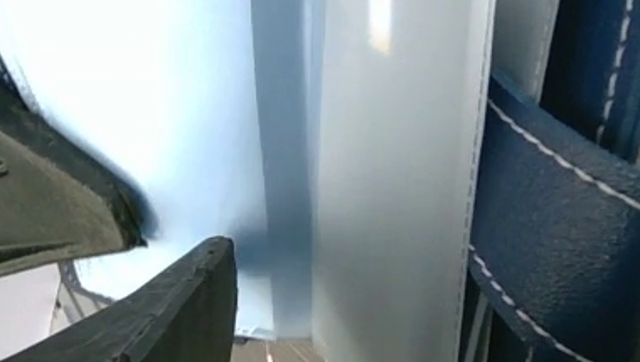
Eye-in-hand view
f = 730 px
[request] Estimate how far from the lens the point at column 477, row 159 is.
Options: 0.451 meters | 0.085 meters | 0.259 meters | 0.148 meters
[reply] 0.085 meters
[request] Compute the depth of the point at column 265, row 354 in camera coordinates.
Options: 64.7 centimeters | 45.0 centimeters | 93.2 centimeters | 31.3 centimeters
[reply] 45.0 centimeters
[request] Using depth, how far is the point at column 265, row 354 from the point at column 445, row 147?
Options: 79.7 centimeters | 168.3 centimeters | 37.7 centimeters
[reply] 37.7 centimeters
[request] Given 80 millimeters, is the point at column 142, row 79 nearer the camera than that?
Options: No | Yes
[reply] No
